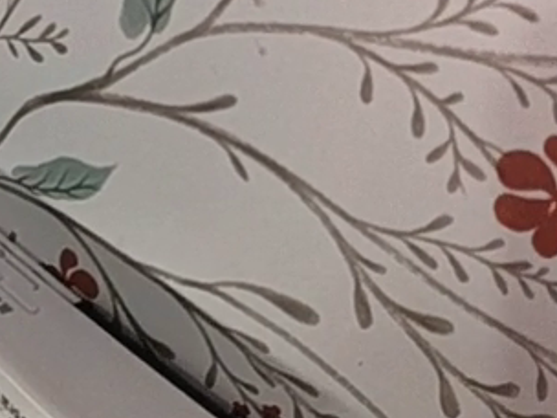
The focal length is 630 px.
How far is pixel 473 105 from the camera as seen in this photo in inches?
2.87

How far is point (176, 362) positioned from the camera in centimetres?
10.6

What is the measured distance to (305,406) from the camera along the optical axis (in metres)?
0.094

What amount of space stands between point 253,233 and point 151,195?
20 mm

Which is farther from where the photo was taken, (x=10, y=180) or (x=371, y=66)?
(x=10, y=180)

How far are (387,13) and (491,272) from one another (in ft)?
0.113

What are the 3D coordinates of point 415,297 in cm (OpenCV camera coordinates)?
(1.8, 1.2, 8.2)

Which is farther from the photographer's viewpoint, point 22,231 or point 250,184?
point 22,231

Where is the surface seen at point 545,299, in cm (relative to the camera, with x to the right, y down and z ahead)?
(3.3, 1.1, 7.3)

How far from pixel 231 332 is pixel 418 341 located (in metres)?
0.031

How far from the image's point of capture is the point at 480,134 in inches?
2.89

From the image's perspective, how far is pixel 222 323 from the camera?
3.90 inches

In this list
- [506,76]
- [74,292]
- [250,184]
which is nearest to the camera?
[506,76]

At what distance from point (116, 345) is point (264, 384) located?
0.027 m

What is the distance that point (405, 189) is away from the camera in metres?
0.080

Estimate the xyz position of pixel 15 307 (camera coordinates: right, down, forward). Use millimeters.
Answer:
(-46, 17, 102)

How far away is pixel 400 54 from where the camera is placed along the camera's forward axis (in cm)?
7.6

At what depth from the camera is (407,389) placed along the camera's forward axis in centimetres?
8.5

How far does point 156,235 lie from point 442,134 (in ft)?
0.165

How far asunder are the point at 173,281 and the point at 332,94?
42mm

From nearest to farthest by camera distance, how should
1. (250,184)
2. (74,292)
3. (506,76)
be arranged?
(506,76), (250,184), (74,292)

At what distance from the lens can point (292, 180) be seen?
88 millimetres

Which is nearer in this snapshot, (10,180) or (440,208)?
(440,208)
